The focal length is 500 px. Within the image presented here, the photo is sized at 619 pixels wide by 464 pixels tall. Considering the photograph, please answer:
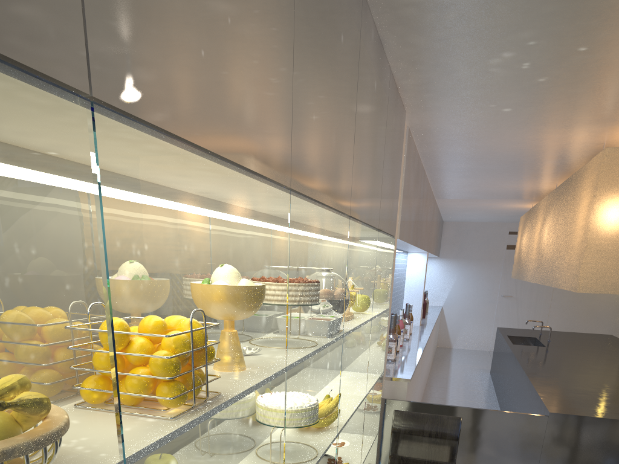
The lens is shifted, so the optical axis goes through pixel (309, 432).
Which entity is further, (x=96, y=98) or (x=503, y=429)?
(x=503, y=429)

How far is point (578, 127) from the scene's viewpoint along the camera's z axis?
151 centimetres

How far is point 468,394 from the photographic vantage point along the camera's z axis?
3.35 meters

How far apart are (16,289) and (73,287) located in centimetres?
4

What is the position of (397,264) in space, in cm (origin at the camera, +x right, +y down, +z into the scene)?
(49, -94, 280)

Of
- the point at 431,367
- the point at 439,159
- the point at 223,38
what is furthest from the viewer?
the point at 431,367

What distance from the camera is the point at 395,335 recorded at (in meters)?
2.11

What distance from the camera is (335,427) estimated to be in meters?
1.01

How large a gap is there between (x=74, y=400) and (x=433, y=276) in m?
5.22

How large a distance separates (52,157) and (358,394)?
1.01 m

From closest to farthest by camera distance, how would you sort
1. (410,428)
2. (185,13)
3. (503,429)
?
(185,13), (410,428), (503,429)

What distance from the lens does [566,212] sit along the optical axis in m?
1.94

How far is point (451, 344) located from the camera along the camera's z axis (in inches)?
205

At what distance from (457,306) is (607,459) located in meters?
3.76

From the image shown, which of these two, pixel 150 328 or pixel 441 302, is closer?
pixel 150 328

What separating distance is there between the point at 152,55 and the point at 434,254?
400 centimetres

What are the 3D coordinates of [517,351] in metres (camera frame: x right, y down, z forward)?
(1.18, -0.46, 2.83)

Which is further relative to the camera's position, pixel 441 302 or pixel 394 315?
pixel 441 302

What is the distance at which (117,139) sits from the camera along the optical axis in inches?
11.5

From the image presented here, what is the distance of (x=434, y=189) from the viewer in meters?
2.84

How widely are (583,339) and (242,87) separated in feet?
11.8

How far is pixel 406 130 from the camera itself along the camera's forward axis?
1.57 metres

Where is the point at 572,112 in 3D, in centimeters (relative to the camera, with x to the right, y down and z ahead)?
(72, -88, 137)
